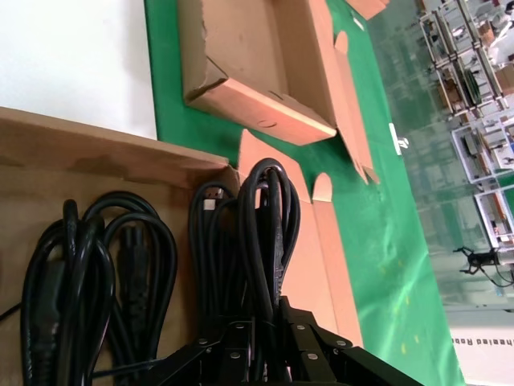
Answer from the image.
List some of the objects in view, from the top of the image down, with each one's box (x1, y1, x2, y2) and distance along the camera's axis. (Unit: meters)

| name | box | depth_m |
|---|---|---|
| open cardboard box | [177, 0, 377, 182] | 0.409 |
| white board | [0, 0, 157, 138] | 0.230 |
| metal shelf rack | [419, 0, 508, 119] | 4.408 |
| open cardboard box | [0, 108, 362, 384] | 0.179 |
| metal shelf rack | [451, 113, 514, 251] | 4.181 |

